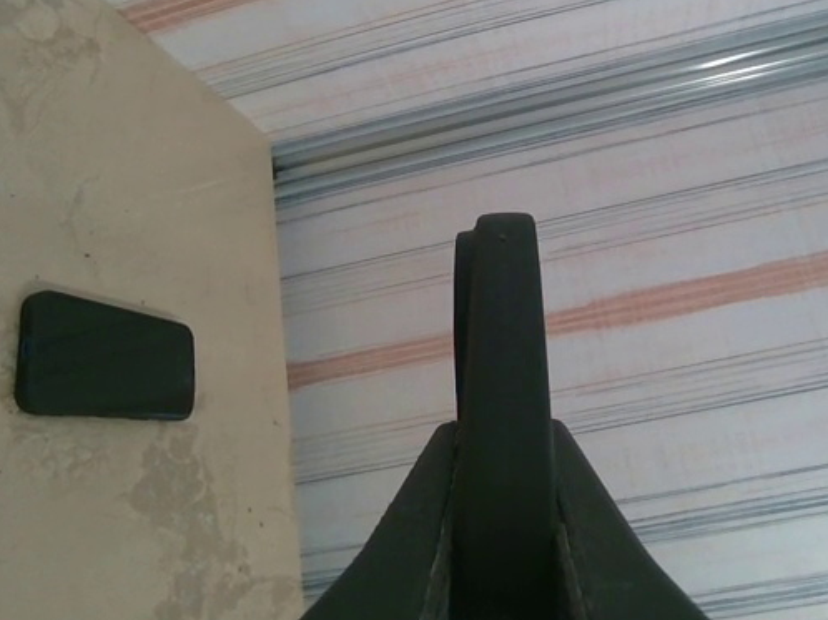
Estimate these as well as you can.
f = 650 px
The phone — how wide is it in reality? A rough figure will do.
7 cm
